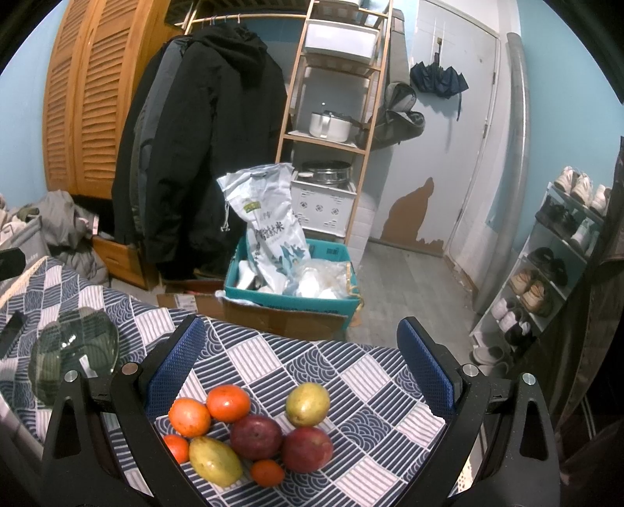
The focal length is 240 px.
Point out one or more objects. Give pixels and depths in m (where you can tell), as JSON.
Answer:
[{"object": "shoe rack", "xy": [553, 265]}, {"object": "teal crate", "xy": [293, 296], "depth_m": 0.593}, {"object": "blue-and-white patterned tablecloth", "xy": [351, 370], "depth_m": 0.405}]

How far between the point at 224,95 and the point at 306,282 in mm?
580

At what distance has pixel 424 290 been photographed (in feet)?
4.396

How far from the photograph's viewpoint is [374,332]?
1.014 metres

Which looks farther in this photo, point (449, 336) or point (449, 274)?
point (449, 274)

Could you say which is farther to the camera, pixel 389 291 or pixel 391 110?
pixel 389 291

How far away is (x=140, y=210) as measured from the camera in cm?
60.8

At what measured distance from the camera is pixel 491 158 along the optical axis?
1.200m

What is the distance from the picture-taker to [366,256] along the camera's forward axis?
1.592 meters

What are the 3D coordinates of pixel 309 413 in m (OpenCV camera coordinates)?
(0.011, 0.228, 0.288)

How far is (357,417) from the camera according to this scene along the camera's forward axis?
336 millimetres

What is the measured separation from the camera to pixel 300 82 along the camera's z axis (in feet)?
2.770

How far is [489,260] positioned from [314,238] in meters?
1.318

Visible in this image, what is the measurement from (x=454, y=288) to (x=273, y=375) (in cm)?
148.9

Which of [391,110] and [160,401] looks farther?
[391,110]

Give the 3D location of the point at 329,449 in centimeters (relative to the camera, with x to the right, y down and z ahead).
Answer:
(3.8, 26.7, 24.5)

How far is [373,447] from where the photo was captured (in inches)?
11.10

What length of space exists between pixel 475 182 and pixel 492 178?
161mm
